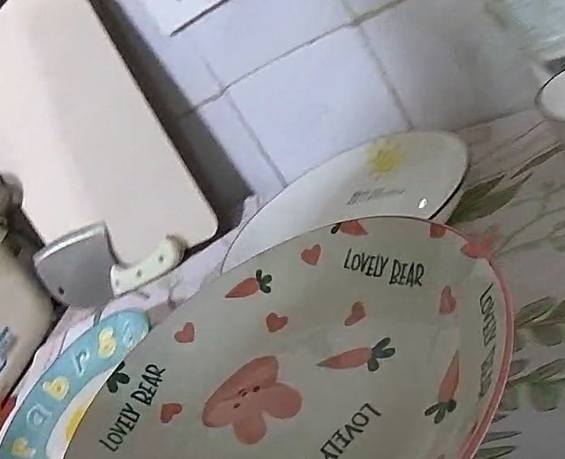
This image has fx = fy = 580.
viewer distance to the point at <418, 209>	42cm
the point at <434, 127> depth	53cm
the point at <84, 306> z distance from camera	72cm
the point at <364, 71> depth estimate	52cm
the point at <121, 191> depth from viewpoint	64cm
farther object (the point at <182, 113> | the point at <294, 228>)	The point at <182, 113>
distance the point at <418, 209> to the point at <294, 228>	12cm
